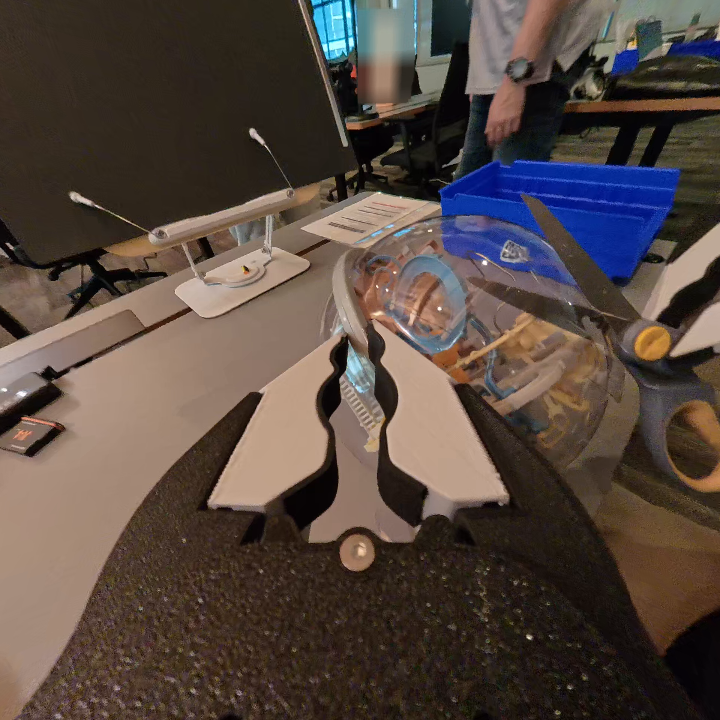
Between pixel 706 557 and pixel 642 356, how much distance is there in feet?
0.863

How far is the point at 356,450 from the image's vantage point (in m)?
0.294

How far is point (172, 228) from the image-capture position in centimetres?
39.6

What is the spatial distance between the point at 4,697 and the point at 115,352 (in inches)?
14.78

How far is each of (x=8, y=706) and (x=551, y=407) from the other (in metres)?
0.377

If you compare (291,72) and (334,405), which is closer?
(334,405)

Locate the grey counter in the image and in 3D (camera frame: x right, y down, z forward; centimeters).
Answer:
(117, 389), at (-32.0, 3.9, 39.8)

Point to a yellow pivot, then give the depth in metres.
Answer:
(653,343), 0.146 metres

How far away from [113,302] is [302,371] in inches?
25.92

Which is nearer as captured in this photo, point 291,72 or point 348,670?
point 348,670

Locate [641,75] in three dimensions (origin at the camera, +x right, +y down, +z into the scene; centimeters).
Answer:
(107.1, -108.1, 115.0)

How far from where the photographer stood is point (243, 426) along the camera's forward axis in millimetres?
81

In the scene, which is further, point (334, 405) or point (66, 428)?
point (66, 428)

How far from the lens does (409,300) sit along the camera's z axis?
0.152m

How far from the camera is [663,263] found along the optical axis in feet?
1.510

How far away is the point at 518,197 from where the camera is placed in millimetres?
608

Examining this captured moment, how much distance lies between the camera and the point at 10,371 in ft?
1.481

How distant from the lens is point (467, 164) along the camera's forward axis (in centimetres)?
123.5

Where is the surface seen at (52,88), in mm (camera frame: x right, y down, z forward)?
(-338, -298, 332)
